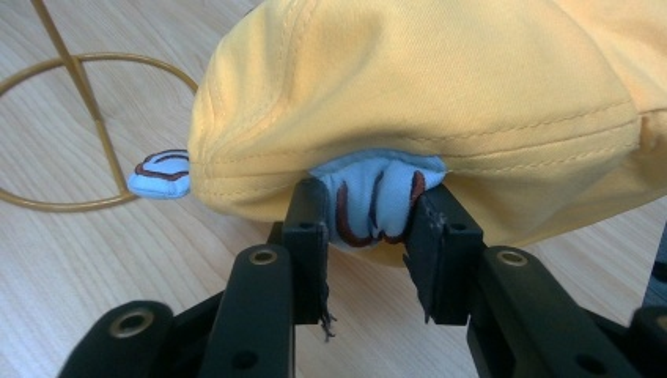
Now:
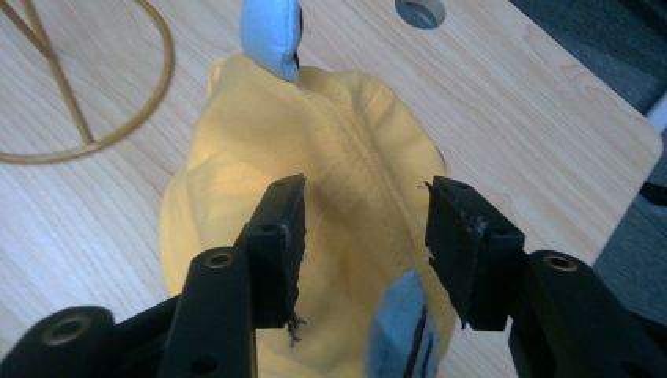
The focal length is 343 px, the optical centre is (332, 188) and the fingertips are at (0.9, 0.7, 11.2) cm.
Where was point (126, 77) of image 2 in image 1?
[164, 136]
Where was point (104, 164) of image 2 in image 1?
[136, 213]
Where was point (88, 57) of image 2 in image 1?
[132, 120]
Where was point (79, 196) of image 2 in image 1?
[108, 243]
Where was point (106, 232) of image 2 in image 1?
[132, 280]
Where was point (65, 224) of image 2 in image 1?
[90, 272]
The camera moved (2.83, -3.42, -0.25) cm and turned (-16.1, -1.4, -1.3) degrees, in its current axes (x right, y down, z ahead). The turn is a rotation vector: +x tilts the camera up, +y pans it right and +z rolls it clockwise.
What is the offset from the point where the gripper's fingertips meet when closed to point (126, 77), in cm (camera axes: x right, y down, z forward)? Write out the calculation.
Same point in image 1: (164, 136)
Lens distortion: small
Without the rotation = (164, 136) rotated by (16.1, 1.4, 1.3) degrees = (162, 27)
Shift in y = 27 - 77 = -50 px
Pixels from centre = 27 - 188 = -161 px
Depth = (focal length * move down - pixels from centre * move ahead) / shift = (343 * (-3.42) - (-161) * (-0.25)) / (-50) = (-1173.06 - 40.25) / (-50) = -1213.31 / (-50) = 24.3 cm
Right of the camera ~ -14.8 cm
Down from the camera ~ -7.9 cm
Offset = (right, down, depth) - fingertips = (-14.8, -7.9, 24.3) - (0.9, 0.7, 11.2) = (-15.7, -8.6, 13.1) cm
Between the fingers? no
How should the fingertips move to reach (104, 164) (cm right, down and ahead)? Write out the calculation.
Same point in image 1: (136, 213)
Lens distortion: small
Without the rotation = (136, 213) rotated by (16.1, 1.4, 1.3) degrees = (144, 111)
Shift in y = 111 - 164 = -53 px
Pixels from centre = 111 - 188 = -77 px
Depth = (focal length * move down - pixels from centre * move ahead) / shift = (343 * (-3.42) - (-77) * (-0.25)) / (-53) = (-1173.06 - 19.25) / (-53) = -1192.31 / (-53) = 22.5 cm
Right of the camera = (x - centre x) * depth / focal length = (104 - 332) * 22.5 / 343 = -15.0 cm
Down from the camera = (y - centre y) * depth / focal length = (164 - 188) * 22.5 / 343 = -1.6 cm
Offset = (right, down, depth) - fingertips = (-15.0, -1.6, 22.5) - (0.9, 0.7, 11.2) = (-15.9, -2.3, 11.3) cm
Between the fingers? no
